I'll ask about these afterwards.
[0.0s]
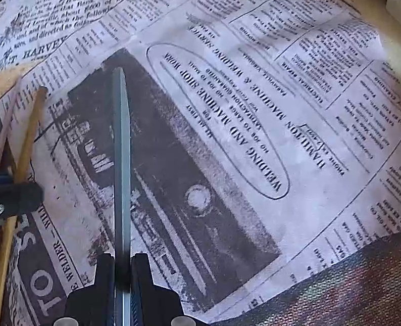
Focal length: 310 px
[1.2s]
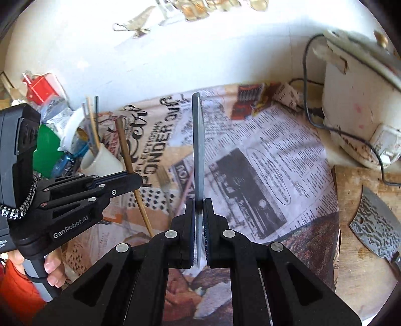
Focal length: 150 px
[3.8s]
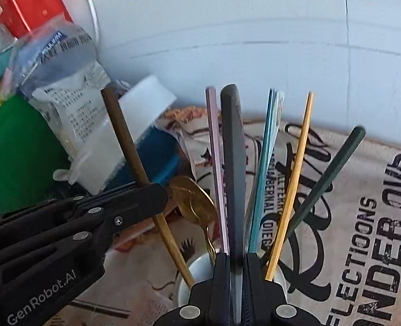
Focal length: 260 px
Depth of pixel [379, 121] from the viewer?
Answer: Somewhere near 10.3 inches.
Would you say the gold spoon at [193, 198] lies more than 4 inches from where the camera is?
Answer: Yes.
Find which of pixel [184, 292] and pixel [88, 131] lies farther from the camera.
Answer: Pixel [88, 131] is more distant.
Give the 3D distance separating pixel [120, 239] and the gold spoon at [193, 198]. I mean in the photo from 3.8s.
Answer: Best guess: 7.6 inches.
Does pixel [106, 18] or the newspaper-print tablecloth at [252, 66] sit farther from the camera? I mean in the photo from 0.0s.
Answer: Pixel [106, 18] is deeper.
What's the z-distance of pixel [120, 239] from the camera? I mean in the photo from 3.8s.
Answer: Roughly 13.1 inches from the viewpoint.
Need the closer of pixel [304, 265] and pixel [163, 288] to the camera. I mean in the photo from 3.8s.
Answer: Pixel [304, 265] is in front.
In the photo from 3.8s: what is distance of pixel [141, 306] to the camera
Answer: It's 11.3 inches away.
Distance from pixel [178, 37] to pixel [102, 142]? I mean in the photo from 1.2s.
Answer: Looks like 18.4 inches.
